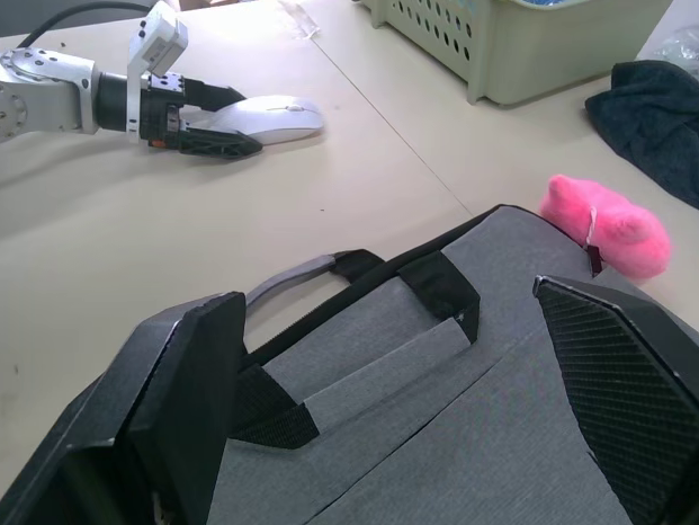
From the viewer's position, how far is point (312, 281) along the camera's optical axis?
342 mm

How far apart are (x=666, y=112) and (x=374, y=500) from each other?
1.576 ft

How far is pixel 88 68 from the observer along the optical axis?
0.358m

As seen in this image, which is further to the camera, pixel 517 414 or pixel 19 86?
pixel 19 86

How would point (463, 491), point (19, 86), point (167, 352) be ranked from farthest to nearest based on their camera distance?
point (19, 86)
point (463, 491)
point (167, 352)

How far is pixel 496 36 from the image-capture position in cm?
45.2

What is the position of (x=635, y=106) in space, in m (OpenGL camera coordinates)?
(0.304, 0.166, -0.471)

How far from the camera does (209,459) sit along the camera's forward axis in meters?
0.073

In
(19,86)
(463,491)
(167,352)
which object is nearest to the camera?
(167,352)

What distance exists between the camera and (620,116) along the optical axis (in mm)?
479

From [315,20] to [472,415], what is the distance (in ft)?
1.867

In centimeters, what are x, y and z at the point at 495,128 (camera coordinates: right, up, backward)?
(15.9, 14.5, -48.4)

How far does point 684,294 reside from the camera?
1.178 feet

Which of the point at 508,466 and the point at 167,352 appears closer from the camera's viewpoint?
the point at 167,352

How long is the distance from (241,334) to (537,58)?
1.585ft

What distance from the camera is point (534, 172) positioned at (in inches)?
17.49

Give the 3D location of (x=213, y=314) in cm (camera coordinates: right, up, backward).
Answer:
(-2.5, -1.0, -8.2)

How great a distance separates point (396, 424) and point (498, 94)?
1.325ft

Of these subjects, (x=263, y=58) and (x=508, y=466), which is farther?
(x=263, y=58)

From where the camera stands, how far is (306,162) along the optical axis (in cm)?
42.8

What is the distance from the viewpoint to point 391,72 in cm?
53.9

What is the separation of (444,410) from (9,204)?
1.249 ft

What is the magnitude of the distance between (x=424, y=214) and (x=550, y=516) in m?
0.249
